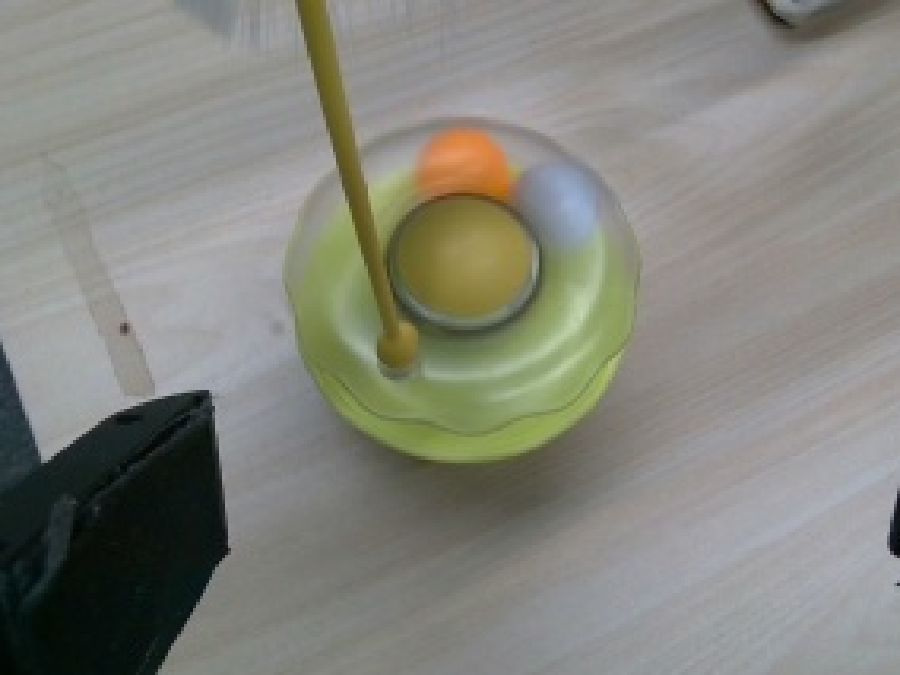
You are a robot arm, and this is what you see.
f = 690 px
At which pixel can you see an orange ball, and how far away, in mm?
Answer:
(467,163), 170 mm
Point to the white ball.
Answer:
(552,207)
